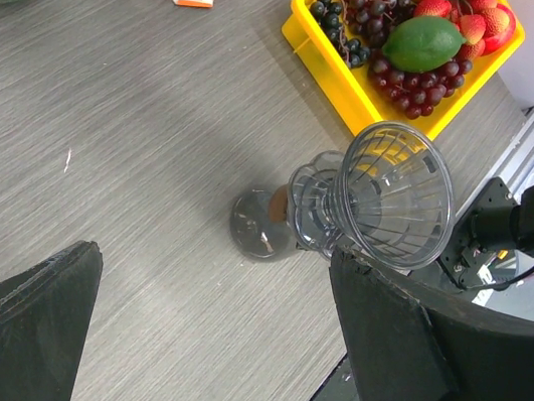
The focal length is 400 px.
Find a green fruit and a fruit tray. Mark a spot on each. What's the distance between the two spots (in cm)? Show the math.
Green fruit: pixel (424, 41), depth ≈ 47.5 cm
Fruit tray: pixel (361, 107), depth ≈ 47.6 cm
Gap across the image ≈ 11.1 cm
Depth gap = 47.6 − 47.5 = 0.1 cm
Total distance = √(gap across the image² + depth gap²) = √(11.1² + 0.1²) = 11.1 cm
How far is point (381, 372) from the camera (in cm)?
10.3
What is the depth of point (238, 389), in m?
0.422
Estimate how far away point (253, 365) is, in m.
0.433
